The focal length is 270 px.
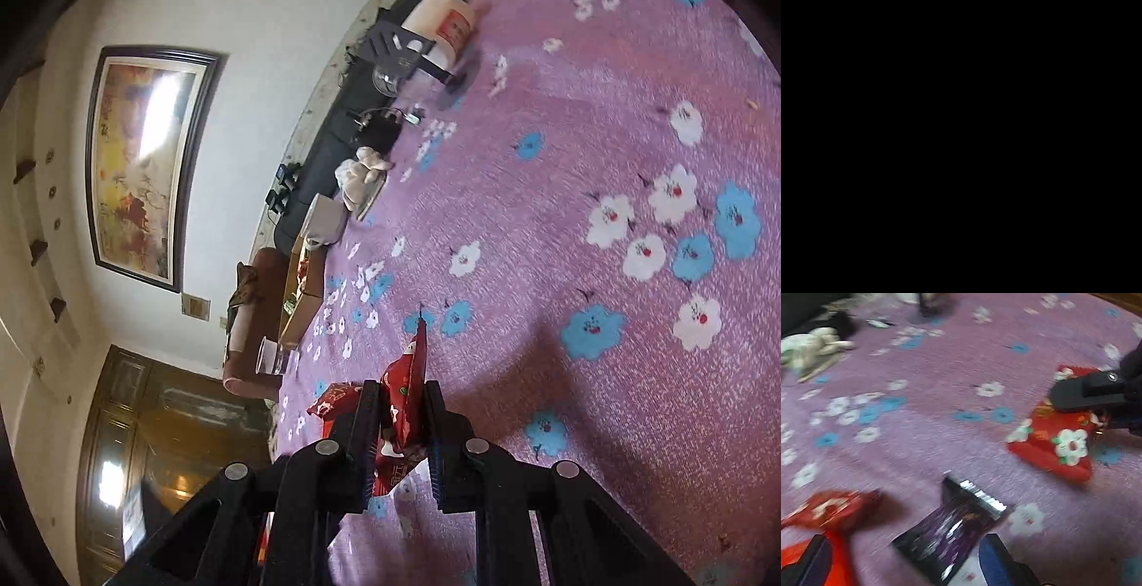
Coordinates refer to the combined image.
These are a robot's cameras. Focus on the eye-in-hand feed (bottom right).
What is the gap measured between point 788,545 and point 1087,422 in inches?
8.58

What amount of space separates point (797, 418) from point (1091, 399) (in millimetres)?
294

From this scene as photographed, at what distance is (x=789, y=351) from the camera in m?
0.369

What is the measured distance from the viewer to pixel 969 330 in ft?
1.129

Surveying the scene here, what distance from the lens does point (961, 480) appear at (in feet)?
0.597

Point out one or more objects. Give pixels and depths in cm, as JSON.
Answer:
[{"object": "dark purple packet", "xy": [948, 535], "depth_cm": 14.7}, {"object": "small red packet", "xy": [832, 509], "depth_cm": 14.1}, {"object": "purple flowered tablecloth", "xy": [918, 428], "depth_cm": 22.3}]

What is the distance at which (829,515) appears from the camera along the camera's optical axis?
138mm

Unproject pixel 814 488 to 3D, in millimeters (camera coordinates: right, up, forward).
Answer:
(-122, -39, 195)

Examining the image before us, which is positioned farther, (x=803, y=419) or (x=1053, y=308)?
(x=1053, y=308)

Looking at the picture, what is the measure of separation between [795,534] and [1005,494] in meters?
0.159

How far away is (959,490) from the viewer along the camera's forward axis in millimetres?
164

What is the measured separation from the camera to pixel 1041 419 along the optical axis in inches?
5.78

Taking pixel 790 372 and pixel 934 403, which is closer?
pixel 934 403

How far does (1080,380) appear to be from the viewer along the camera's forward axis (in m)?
0.131

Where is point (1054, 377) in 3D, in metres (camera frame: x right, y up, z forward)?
(0.094, 0.063, 0.251)

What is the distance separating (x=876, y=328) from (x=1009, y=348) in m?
0.250

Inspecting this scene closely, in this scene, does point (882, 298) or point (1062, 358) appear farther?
point (882, 298)

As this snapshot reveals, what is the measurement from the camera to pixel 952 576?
0.452 ft
